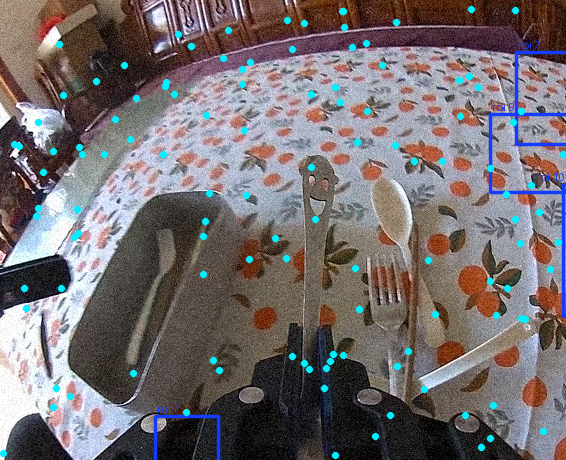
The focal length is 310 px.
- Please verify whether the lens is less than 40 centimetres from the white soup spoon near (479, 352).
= Yes
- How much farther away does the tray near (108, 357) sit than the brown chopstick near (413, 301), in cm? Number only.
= 6.6
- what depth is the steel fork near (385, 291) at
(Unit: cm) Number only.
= 22.8
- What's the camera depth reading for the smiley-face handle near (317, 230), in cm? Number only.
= 13.7
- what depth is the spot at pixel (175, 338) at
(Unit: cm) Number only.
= 21.9
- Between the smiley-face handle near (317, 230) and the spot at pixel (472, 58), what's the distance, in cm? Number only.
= 53.5
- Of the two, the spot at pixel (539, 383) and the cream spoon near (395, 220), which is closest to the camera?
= spot at pixel (539, 383)
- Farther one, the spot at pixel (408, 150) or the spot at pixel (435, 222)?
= spot at pixel (408, 150)
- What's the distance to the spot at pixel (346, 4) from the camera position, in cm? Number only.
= 99.3
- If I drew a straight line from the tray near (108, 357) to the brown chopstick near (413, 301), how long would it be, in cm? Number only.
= 29.8
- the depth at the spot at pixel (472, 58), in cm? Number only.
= 42.7
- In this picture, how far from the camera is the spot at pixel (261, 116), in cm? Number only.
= 48.0
